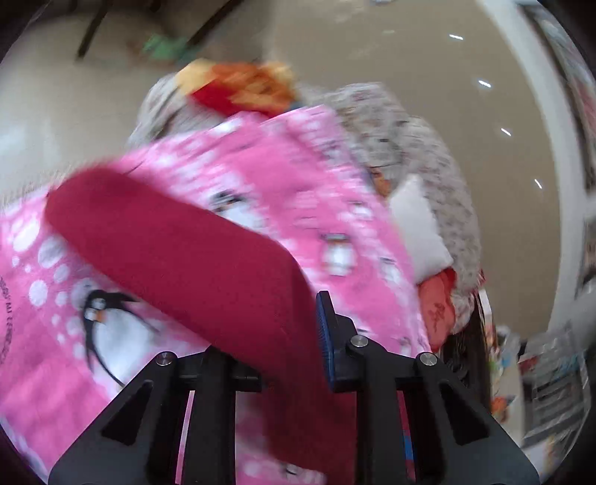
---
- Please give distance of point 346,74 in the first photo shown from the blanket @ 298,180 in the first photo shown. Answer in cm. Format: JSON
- {"result_cm": 100.7}
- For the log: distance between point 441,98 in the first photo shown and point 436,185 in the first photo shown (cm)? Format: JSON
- {"result_cm": 45.2}
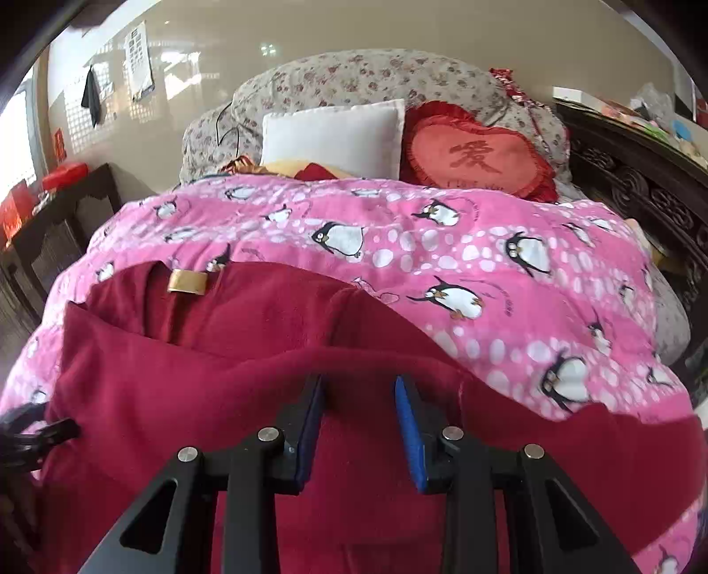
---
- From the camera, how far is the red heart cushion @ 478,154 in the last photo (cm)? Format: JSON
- {"result_cm": 53.9}
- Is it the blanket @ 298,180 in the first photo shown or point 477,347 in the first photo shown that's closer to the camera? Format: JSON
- {"result": "blanket @ 298,180 in the first photo shown"}
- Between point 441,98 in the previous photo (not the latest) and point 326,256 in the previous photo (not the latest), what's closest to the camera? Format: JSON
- {"result": "point 326,256 in the previous photo (not the latest)"}
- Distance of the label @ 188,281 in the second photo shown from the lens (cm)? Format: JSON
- {"result_cm": 19.8}
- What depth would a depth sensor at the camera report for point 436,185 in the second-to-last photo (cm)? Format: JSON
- {"result_cm": 77.6}
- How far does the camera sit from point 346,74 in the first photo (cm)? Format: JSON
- {"result_cm": 86.8}
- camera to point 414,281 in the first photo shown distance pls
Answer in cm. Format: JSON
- {"result_cm": 40.7}
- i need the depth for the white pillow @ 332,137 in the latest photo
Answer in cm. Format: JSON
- {"result_cm": 57.7}
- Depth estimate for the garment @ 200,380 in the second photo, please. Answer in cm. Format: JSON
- {"result_cm": 14.3}
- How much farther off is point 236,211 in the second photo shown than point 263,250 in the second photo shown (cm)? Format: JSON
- {"result_cm": 11.0}
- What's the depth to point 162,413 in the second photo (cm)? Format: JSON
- {"result_cm": 13.7}
